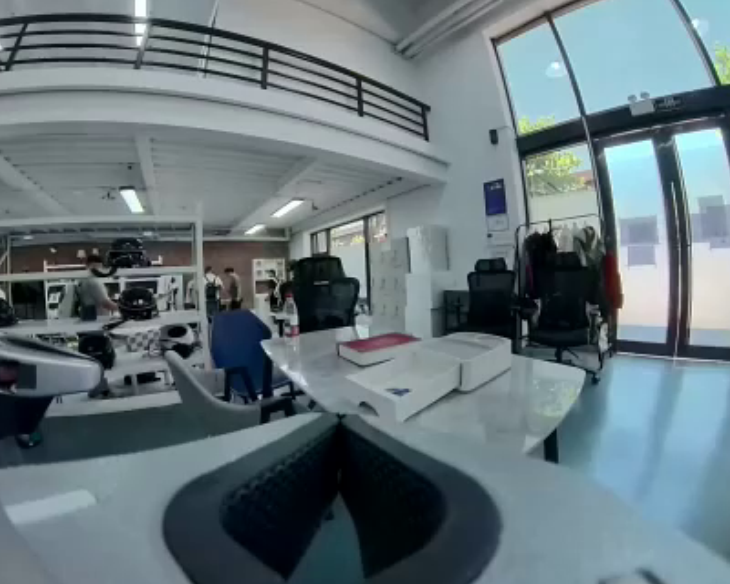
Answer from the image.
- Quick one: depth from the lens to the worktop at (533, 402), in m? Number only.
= 0.56
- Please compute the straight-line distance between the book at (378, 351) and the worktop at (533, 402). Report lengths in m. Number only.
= 0.49
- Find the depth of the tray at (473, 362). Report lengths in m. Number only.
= 0.65
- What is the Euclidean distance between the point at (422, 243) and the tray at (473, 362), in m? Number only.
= 3.41
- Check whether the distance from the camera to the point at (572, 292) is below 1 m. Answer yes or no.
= no
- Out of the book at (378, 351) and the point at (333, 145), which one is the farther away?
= point at (333, 145)
